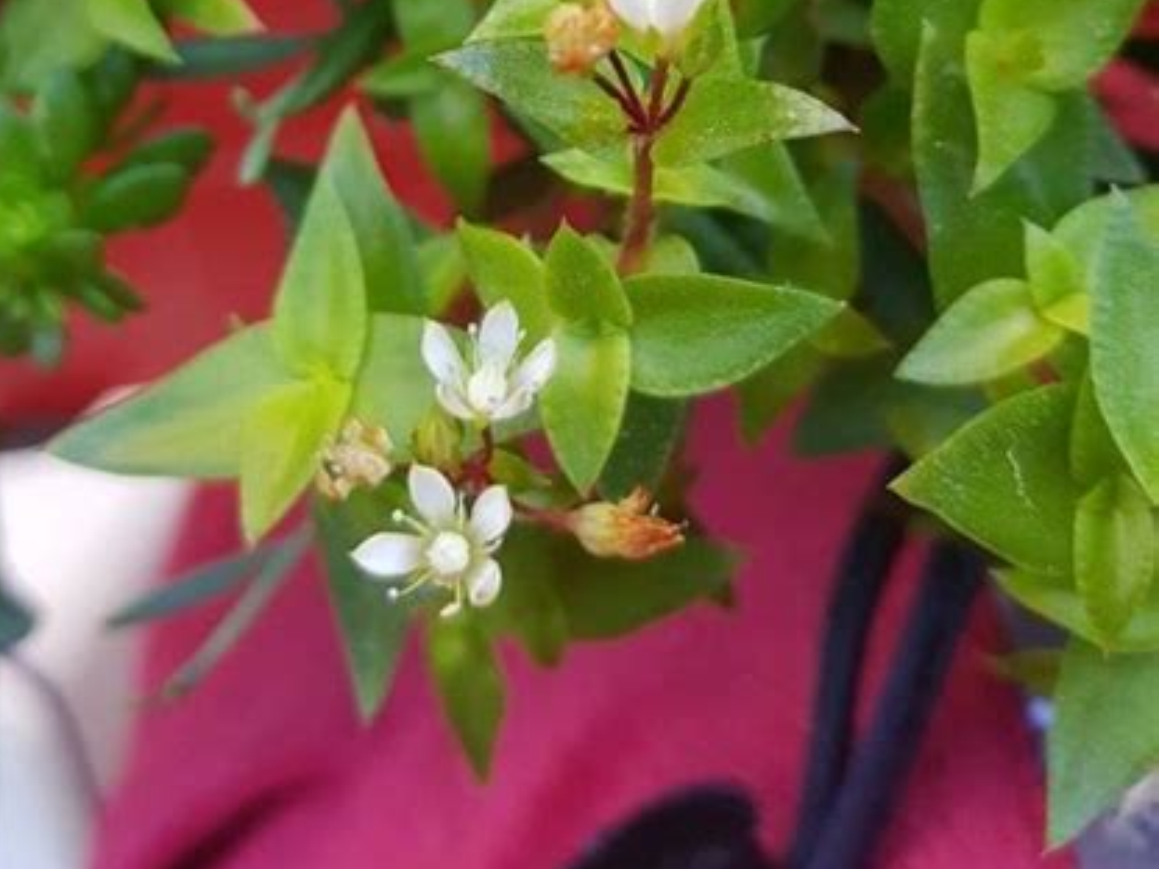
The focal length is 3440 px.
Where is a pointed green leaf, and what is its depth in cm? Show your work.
Pixel: (182, 413)
Edges: (73, 463), (279, 366)
Span in the image = √((279 − 73)² + (463 − 366)²) = 228 px
Physical span ≈ 1.5 cm
Distance from the camera = focal length × physical span ÷ span in the image = 3440 × 1.5 ÷ 228 = 22.6 cm
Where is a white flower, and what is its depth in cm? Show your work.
Pixel: (441, 541)
Edges: (352, 558), (511, 522)
Span in the image = √((511 − 352)² + (558 − 522)²) = 163 px
Physical span ≈ 1.0 cm
Distance from the camera = focal length × physical span ÷ span in the image = 3440 × 1.0 ÷ 163 = 21.1 cm
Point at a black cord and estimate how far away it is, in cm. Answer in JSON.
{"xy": [848, 658], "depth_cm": 25.9}
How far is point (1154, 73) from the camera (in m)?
0.284
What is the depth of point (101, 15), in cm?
25.5
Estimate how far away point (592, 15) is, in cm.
20.0
